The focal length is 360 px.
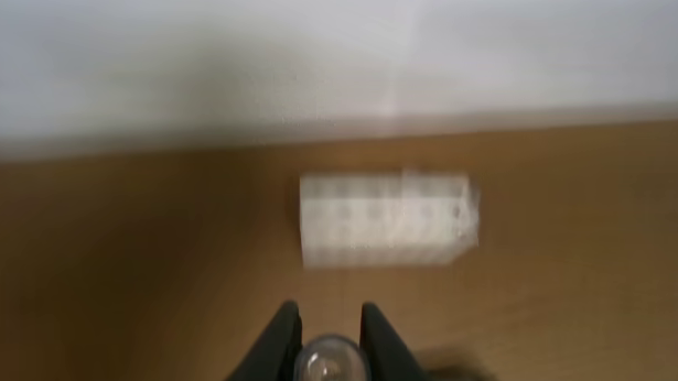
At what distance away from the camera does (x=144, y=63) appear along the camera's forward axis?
1.146ft

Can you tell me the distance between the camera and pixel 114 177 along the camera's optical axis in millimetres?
469

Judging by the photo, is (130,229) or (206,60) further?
(130,229)

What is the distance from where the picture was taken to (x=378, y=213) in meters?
0.379

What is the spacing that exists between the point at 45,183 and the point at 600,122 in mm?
804

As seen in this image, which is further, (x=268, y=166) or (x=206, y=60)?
(x=268, y=166)

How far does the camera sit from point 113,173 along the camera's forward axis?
1.551ft

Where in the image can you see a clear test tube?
[327, 369]

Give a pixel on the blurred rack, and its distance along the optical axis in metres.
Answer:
[386,216], 0.378 metres

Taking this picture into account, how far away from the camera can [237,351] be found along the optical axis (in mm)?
386

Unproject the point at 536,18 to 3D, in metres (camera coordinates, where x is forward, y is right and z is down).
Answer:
(0.357, 0.196, -0.172)

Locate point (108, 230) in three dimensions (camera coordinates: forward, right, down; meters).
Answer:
(0.437, -0.289, 0.050)

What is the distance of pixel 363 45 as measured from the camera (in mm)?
363

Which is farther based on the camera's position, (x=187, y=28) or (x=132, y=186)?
(x=132, y=186)

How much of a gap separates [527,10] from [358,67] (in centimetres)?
17.1

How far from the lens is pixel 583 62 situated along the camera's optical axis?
42.3 cm

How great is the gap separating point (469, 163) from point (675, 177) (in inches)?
12.18

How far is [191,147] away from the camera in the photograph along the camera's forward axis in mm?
490

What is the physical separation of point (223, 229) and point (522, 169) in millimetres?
427
